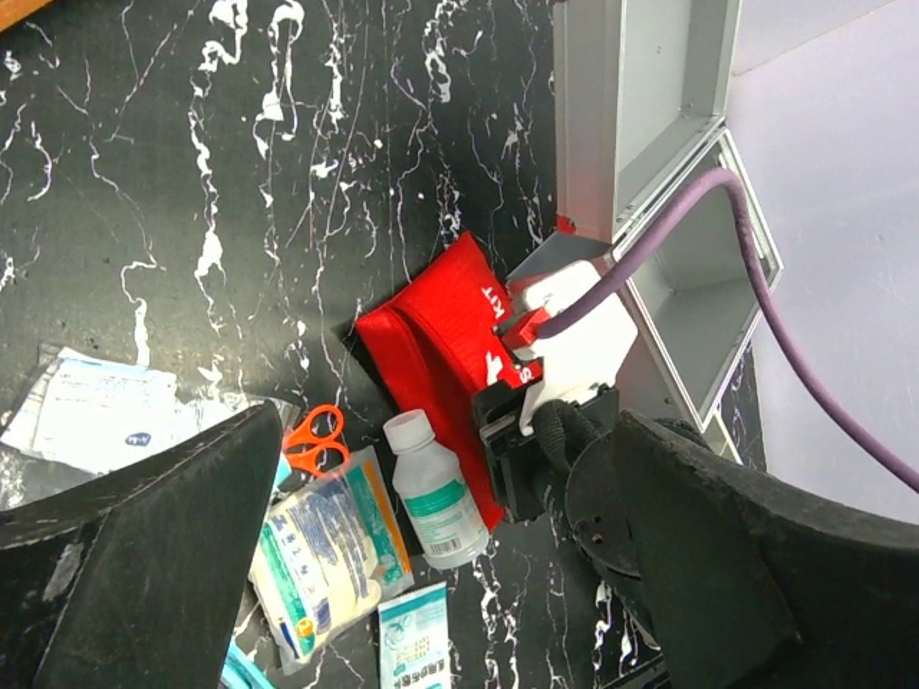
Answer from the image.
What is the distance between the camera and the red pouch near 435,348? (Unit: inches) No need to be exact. 14 in
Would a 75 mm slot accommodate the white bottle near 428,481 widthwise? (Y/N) Y
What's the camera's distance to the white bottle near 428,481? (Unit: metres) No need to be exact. 0.35 m
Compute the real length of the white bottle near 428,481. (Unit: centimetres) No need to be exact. 10 cm
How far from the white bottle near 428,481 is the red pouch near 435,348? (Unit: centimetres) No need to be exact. 8 cm
